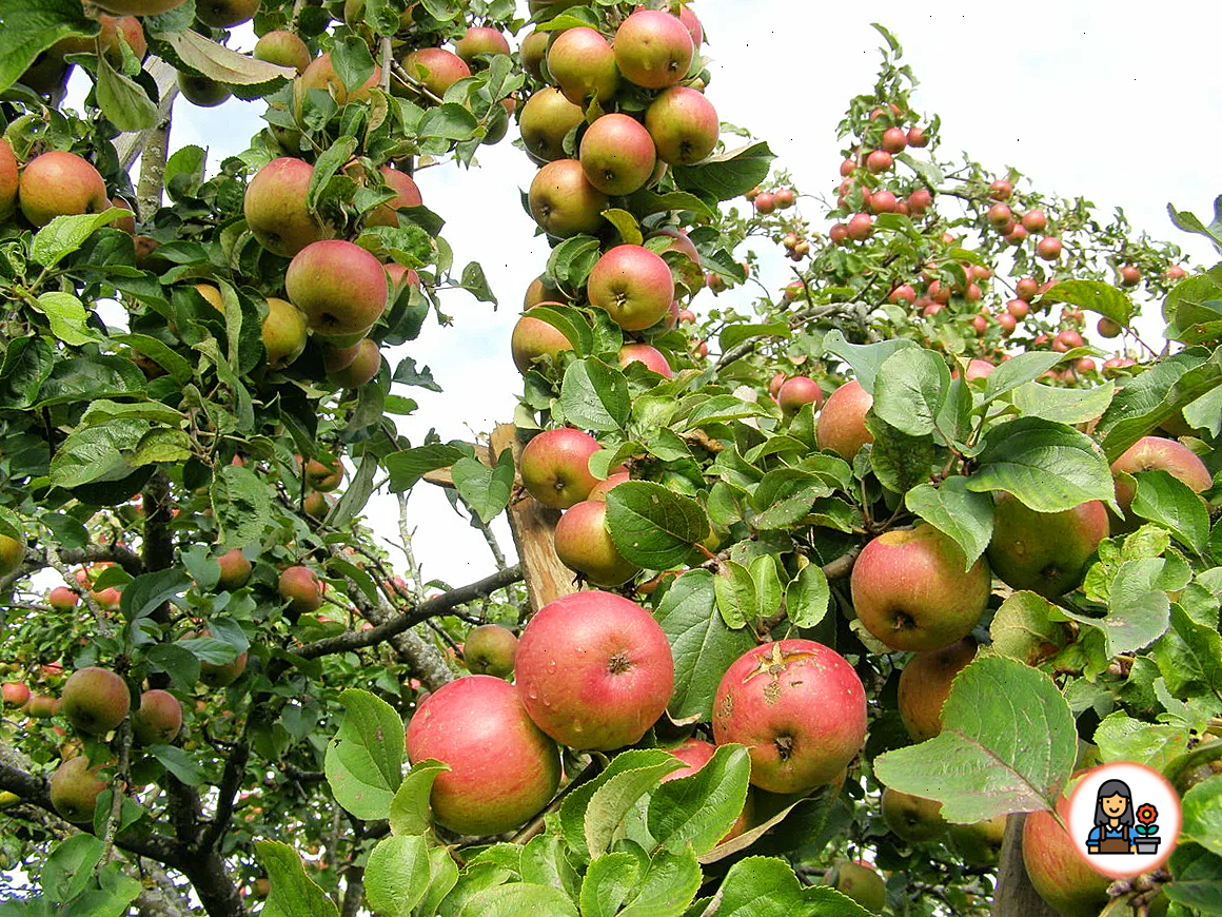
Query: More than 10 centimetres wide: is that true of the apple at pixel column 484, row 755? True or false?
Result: false
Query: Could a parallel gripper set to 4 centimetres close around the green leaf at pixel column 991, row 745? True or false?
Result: false
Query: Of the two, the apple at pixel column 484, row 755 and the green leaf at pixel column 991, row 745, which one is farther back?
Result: the apple
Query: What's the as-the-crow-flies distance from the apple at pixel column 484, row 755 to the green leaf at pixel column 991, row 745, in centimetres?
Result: 23.5 centimetres
